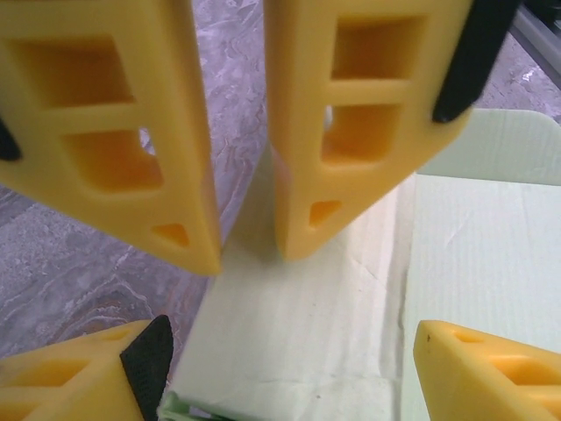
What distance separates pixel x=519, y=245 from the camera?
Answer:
7 inches
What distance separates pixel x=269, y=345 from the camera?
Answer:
3 inches
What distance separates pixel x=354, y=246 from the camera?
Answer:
3 inches
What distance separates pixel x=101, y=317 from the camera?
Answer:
7 inches
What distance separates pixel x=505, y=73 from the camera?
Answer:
10 inches
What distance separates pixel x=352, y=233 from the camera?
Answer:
4 inches
